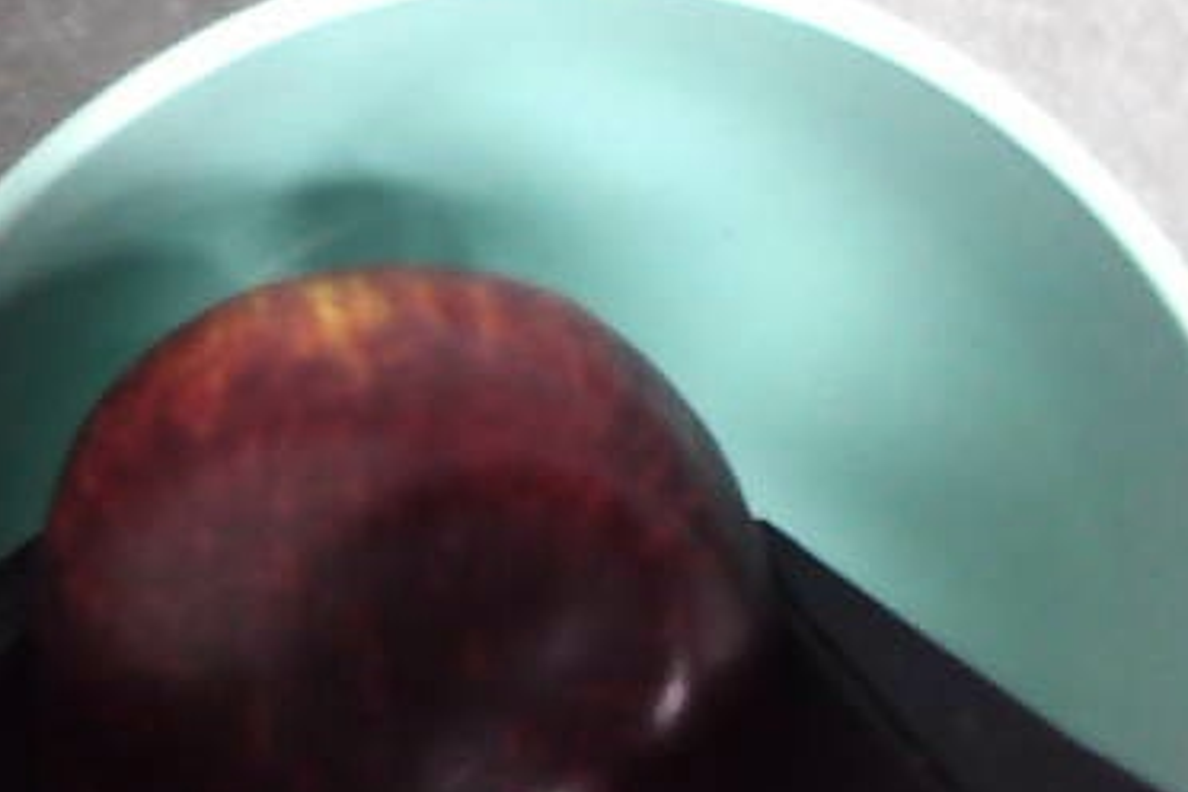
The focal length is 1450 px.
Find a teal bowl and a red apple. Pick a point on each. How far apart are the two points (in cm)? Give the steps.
Teal bowl: at (962, 372), depth: about 13.8 cm
Red apple: at (407, 617), depth: about 9.3 cm
Difference in the image plane: about 5.4 cm
Depth difference = 13.8 - 9.3 = 4.5 cm
Straight-line distance = sqrt(difference in the image plane^2 + depth difference^2) = sqrt(5.4^2 + 4.5^2) = 7.0 cm
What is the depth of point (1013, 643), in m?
0.138
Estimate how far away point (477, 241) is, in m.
0.159
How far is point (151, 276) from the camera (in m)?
0.142
